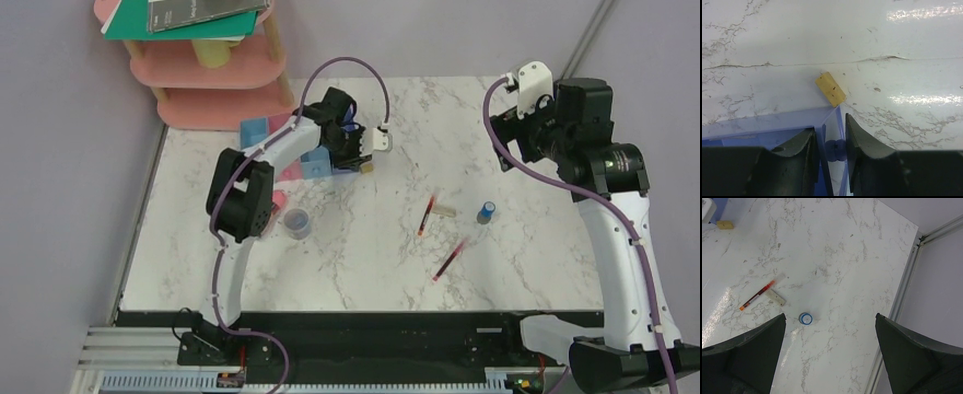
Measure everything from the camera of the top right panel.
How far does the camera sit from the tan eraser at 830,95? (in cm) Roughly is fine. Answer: 16 centimetres
